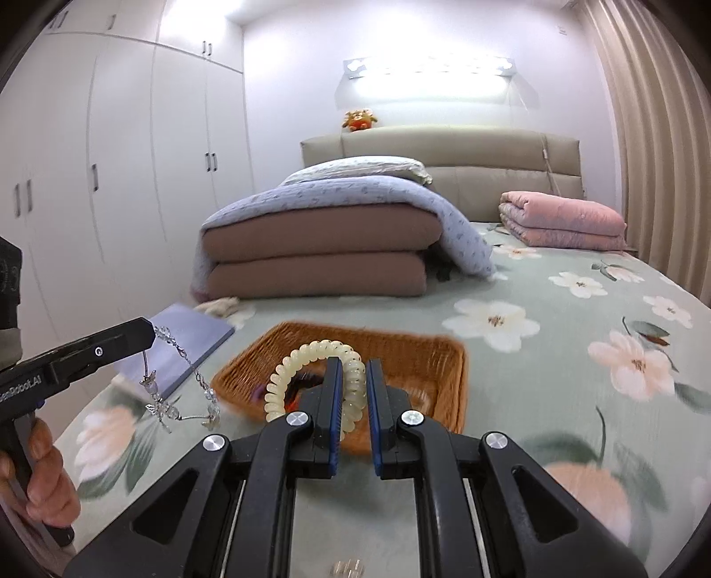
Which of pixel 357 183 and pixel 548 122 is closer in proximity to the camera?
pixel 357 183

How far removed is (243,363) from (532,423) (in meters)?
0.380

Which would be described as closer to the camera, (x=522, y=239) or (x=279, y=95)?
(x=522, y=239)

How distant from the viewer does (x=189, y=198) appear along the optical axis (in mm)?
1305

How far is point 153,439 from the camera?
10.46 inches

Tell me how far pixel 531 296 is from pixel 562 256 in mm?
487

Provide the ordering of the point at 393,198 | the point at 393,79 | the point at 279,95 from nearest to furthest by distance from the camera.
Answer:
1. the point at 393,198
2. the point at 393,79
3. the point at 279,95

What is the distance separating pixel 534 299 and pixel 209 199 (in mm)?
1745

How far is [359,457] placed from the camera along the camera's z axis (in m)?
0.256

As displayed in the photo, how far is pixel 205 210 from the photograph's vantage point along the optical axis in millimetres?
1445

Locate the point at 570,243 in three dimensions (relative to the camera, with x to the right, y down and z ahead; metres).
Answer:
(0.942, -0.231, 0.903)

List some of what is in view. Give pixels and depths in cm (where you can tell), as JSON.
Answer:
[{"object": "cream spiral hair tie", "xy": [307, 360]}, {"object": "floral green bedspread", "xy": [556, 338], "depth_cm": 39.4}, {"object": "pink folded blanket", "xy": [565, 218], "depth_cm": 87.6}]

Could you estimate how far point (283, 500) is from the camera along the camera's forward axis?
0.165ft

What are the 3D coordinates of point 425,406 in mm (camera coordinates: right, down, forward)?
(85, 132, 303)

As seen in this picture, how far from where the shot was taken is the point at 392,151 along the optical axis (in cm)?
146.7

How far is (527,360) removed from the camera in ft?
1.174

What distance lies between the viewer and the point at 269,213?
64.0 centimetres

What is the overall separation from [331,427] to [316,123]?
2.044 meters
